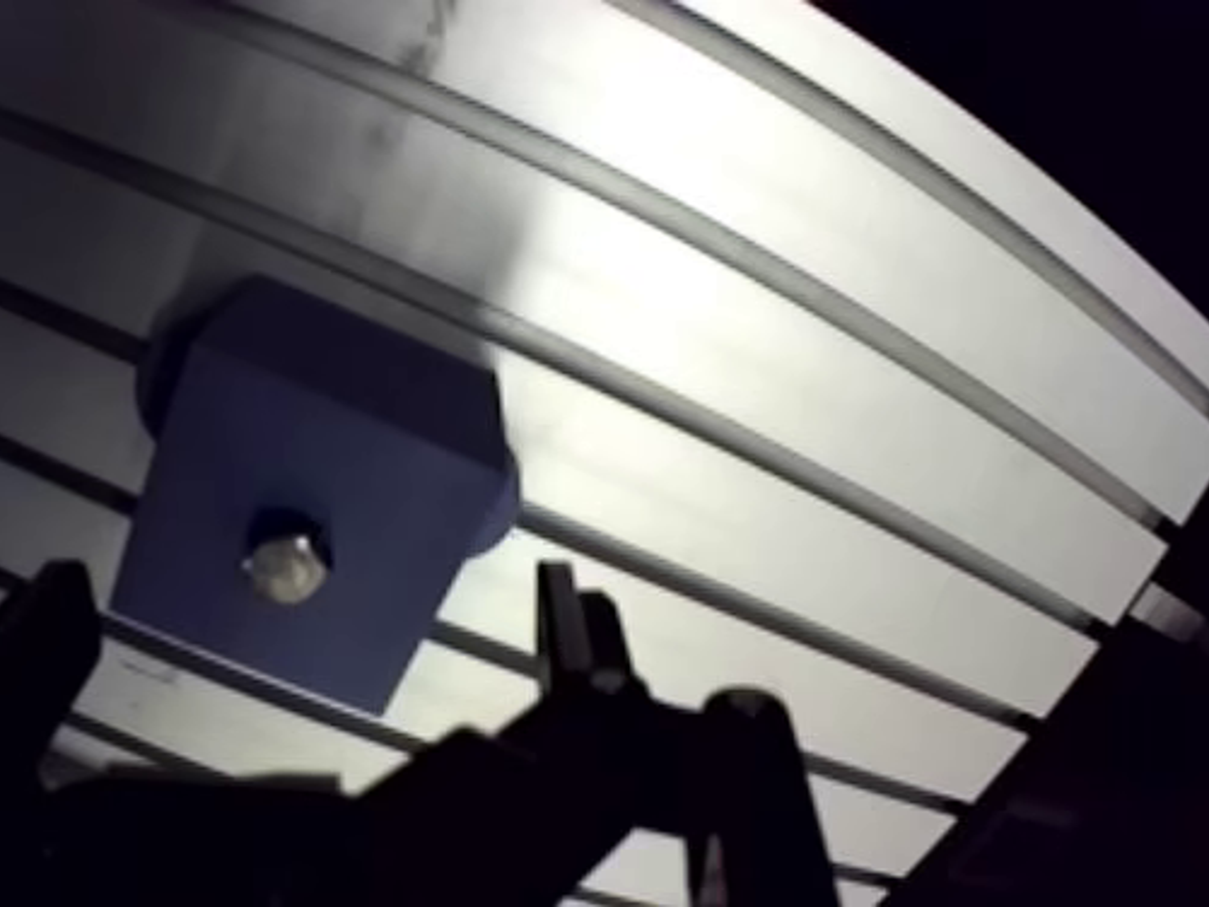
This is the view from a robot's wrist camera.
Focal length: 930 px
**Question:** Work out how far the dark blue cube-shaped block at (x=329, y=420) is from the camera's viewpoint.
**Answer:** 7.7 inches.

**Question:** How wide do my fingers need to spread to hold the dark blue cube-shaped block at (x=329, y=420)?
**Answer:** 2.9 inches.

